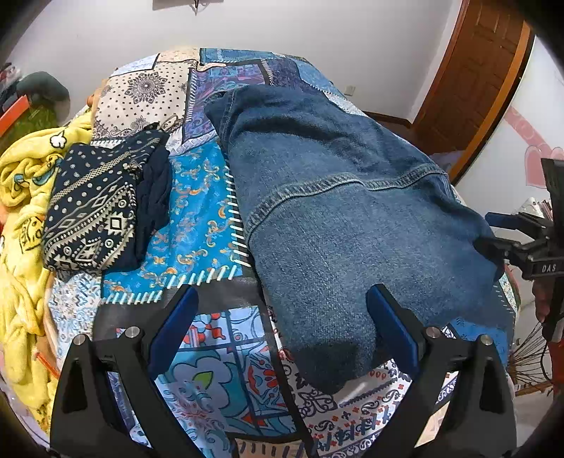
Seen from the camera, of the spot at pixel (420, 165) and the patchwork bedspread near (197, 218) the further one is the patchwork bedspread near (197, 218).
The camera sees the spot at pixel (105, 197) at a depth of 21.9 centimetres.
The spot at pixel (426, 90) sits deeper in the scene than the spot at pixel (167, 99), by 103.3 centimetres.
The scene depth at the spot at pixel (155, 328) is 6.7 centimetres.
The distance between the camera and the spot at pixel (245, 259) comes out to 19.2 centimetres.
